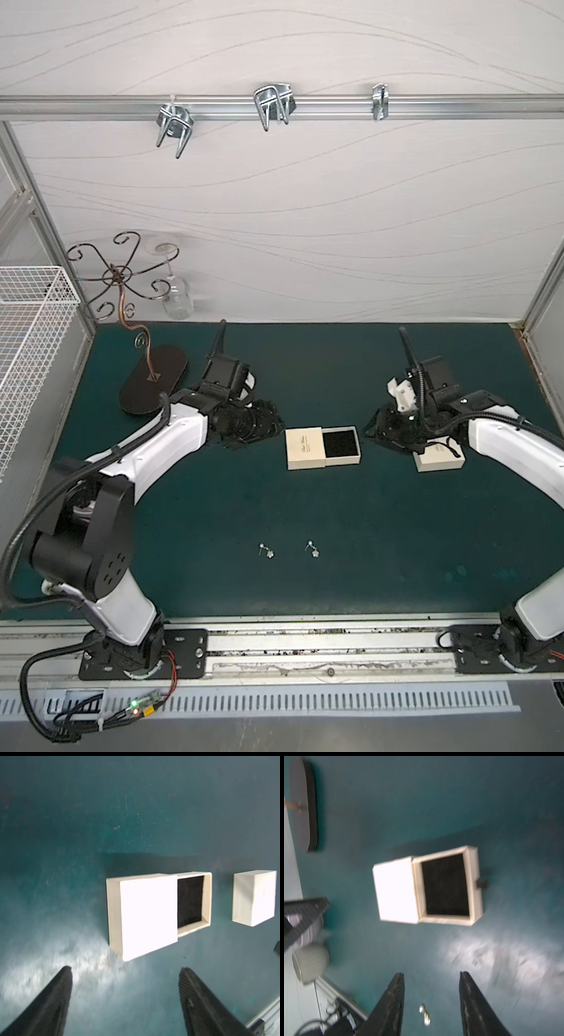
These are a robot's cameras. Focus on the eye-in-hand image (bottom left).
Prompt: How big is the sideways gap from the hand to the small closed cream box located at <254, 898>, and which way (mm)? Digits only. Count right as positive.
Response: 231

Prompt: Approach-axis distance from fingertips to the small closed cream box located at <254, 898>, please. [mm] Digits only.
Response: 191

